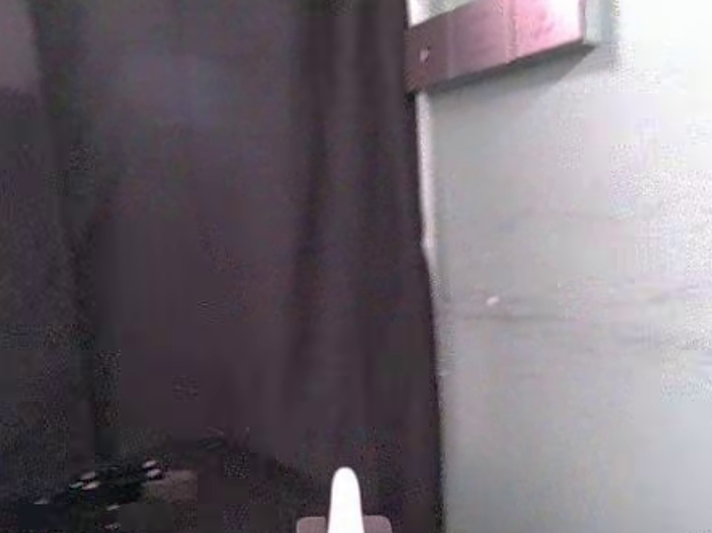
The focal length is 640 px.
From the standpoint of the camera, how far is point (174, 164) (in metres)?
0.811

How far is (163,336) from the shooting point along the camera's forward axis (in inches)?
32.38

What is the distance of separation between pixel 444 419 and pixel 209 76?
58.4cm

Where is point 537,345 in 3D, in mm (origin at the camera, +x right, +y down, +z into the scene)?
(228, 101, 817)

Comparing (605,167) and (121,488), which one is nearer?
(121,488)

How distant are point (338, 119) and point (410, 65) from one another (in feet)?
0.402

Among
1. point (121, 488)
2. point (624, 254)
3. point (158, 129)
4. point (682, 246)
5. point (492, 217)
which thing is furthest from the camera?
point (492, 217)

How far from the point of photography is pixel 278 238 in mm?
875

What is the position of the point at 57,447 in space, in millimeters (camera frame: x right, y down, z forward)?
(-378, 229, 758)

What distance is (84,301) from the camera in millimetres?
765

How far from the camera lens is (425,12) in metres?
0.889

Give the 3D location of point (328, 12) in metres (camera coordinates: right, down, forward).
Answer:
(-0.039, -0.345, 0.875)

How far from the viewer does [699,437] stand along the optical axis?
68.0cm

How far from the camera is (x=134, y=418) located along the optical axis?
81.3cm

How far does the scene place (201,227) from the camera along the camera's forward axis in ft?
2.737

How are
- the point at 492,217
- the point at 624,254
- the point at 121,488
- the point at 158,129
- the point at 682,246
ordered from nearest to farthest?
1. the point at 121,488
2. the point at 682,246
3. the point at 624,254
4. the point at 158,129
5. the point at 492,217

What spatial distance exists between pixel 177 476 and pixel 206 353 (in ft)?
1.472

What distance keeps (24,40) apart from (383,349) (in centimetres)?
60.1

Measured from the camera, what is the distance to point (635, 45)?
70.4 centimetres

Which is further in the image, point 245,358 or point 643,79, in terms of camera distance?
point 245,358

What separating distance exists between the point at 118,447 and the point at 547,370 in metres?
0.563

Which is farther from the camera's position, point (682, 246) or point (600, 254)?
point (600, 254)

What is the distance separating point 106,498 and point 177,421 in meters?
0.475
